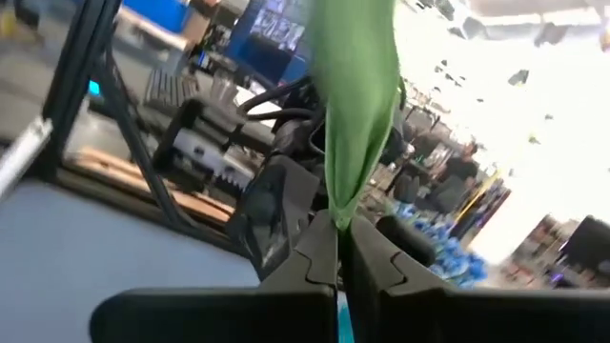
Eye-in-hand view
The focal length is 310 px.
What's farther from the viewpoint: the surface at column 288, row 133 or the surface at column 25, row 287?
(1) the surface at column 25, row 287
(2) the surface at column 288, row 133
Answer:
(1) the surface at column 25, row 287
Which one is closer to the lens, the surface at column 115, row 198 or the surface at column 520, row 186, in this image?
(1) the surface at column 115, row 198
(2) the surface at column 520, row 186
Answer:
(1) the surface at column 115, row 198
Tell me the depth offset from the surface at column 335, row 248 to the surface at column 589, row 252.
(1) 3858mm
(2) 2117mm
Answer:
(2) 2117mm
